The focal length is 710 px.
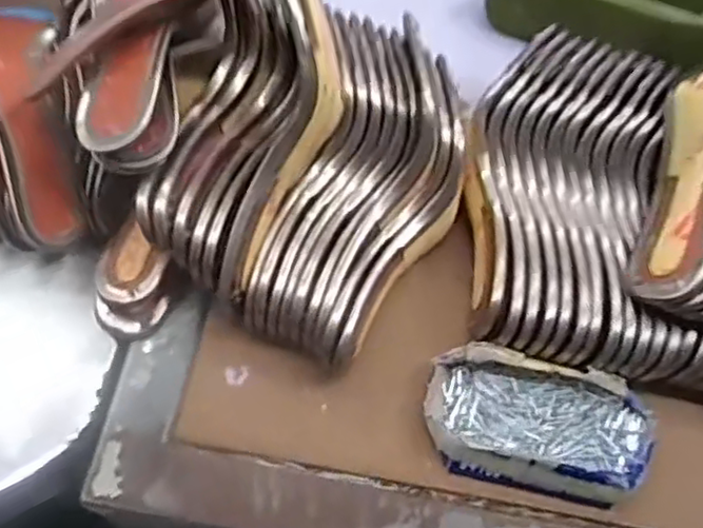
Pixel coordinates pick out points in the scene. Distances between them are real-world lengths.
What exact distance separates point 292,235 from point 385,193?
0.064 metres

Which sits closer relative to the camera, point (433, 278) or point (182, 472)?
point (182, 472)

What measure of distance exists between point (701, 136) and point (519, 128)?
0.109 m

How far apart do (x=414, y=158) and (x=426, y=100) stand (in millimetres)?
37

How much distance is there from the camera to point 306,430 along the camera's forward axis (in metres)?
0.432

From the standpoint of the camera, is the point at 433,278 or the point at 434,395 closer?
the point at 434,395

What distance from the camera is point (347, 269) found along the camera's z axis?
43.5 centimetres

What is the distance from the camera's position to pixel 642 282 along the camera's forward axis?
420mm

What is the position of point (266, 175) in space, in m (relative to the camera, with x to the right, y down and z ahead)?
(-0.051, -0.052, 0.415)

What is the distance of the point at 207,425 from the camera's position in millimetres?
431

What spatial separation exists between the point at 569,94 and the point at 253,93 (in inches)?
8.29

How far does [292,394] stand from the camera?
1.438 feet

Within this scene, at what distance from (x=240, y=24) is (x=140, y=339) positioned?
0.212 metres

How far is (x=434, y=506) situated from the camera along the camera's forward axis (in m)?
0.418

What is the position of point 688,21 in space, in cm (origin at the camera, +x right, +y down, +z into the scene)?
(24.2, -17.5, 51.3)

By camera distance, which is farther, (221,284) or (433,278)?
(433,278)

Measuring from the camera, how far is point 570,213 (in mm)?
468

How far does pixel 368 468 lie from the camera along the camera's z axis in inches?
16.76

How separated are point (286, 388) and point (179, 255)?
106mm

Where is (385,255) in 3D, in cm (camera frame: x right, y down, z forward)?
(2.1, -0.5, 44.5)

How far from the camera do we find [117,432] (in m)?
0.425
